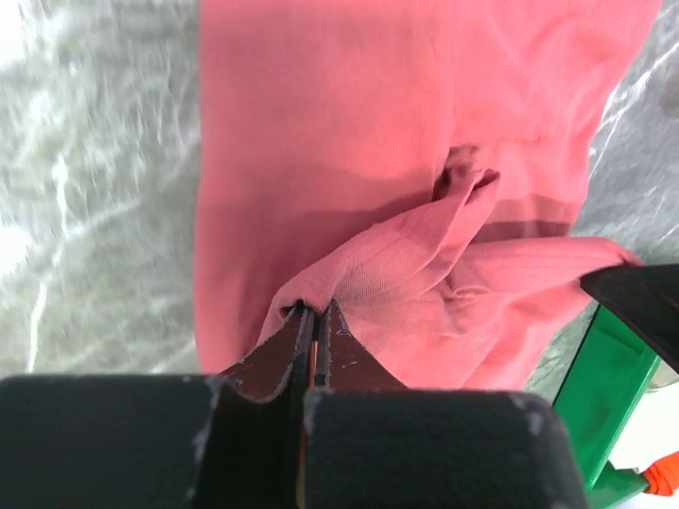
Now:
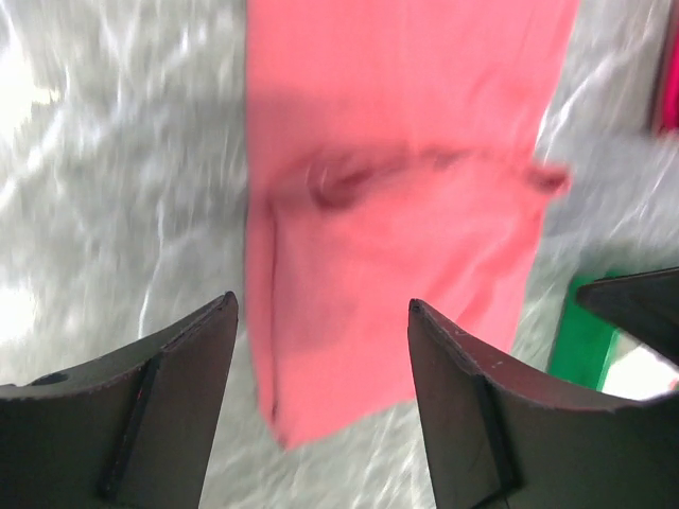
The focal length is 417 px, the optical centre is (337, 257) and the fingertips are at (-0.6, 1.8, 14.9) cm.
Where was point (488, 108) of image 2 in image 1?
[551, 71]
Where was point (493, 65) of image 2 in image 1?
[566, 11]
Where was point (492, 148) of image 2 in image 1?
[548, 124]
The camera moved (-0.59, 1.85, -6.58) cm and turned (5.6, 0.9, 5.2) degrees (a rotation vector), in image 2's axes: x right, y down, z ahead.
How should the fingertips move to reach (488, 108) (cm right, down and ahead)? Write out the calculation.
Same point in image 1: (551, 71)
Lens distortion: small
With the camera's turn undone = (551, 71) rotated by (-5.6, -0.9, -5.2) degrees = (520, 102)
Disparity in x = 520 - 488 = 32 px
Pixels from centre = 520 - 337 = 183 px
Depth = (focal length · move right - pixels from centre · move ahead) / disparity = (417 · (-0.59) - 183 · (-6.58)) / 32 = (-246.03 - (-1204.14)) / 32 = 958.11 / 32 = 29.9 cm
Right of the camera = (x - centre x) · depth / focal length = (488 - 337) · 29.9 / 417 = 10.8 cm
Down from the camera = (y - centre y) · depth / focal length = (108 - 257) · 29.9 / 417 = -10.7 cm
From the fingertips = (right, down, depth) - fingertips = (10.8, -10.7, 29.9) - (-0.6, 1.8, 14.9) = (11.4, -12.5, 15.0) cm
Between the fingers? no
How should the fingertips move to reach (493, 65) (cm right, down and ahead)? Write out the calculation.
Same point in image 1: (566, 11)
Lens distortion: small
With the camera's turn undone = (566, 11) rotated by (-5.6, -0.9, -5.2) degrees = (526, 47)
Disparity in x = 526 - 493 = 33 px
Pixels from centre = 526 - 337 = 189 px
Depth = (focal length · move right - pixels from centre · move ahead) / disparity = (417 · (-0.59) - 189 · (-6.58)) / 33 = (-246.03 - (-1243.62)) / 33 = 997.59 / 33 = 30.2 cm
Right of the camera ≈ 11.4 cm
Down from the camera ≈ -14.0 cm
From the fingertips = (right, down, depth) - fingertips = (11.4, -14.0, 30.2) - (-0.6, 1.8, 14.9) = (12.0, -15.8, 15.3) cm
Between the fingers? no
